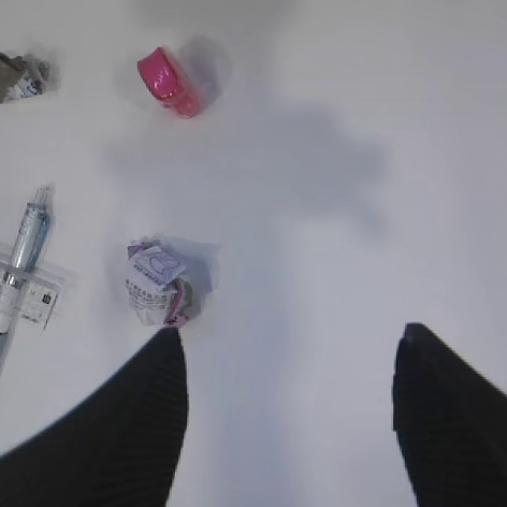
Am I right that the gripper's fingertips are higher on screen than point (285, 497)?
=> Yes
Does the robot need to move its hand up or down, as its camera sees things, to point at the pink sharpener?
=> Up
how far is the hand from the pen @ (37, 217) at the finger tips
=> Around 0.268 m
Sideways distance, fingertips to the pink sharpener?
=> Left 0.066 m
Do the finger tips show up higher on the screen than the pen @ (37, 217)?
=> No
